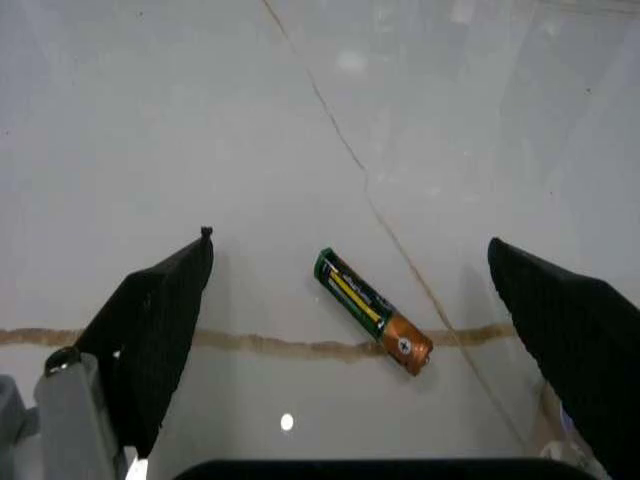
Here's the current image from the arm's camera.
The estimated distance from the point at (609, 298) to the small battery at pixel (373, 311) is 59 mm.
From the lens, the small battery at pixel (373, 311) is about 97 mm away.
Out of the point at (400, 122) and the point at (321, 183), the one further from the camera is the point at (400, 122).
The point at (557, 342) appears at a camera distance of 86 mm.
Looking through the camera, the point at (609, 298) is about 80 mm away.
Of the point at (583, 48) and the point at (229, 317), the one sitting further away is the point at (583, 48).
In the real scene, the point at (557, 342) and the point at (229, 317) are separated by 94 mm, point to point.
